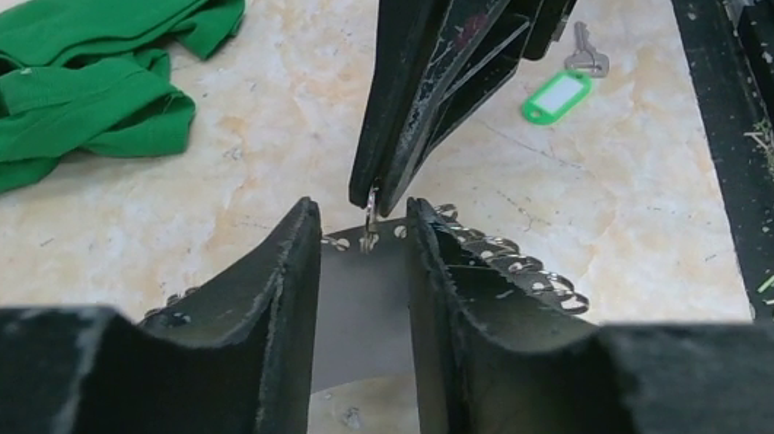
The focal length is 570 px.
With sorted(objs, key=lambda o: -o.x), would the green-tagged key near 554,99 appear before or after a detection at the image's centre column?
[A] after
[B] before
B
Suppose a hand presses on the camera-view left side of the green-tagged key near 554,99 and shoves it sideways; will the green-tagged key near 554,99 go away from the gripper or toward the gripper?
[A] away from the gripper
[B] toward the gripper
A
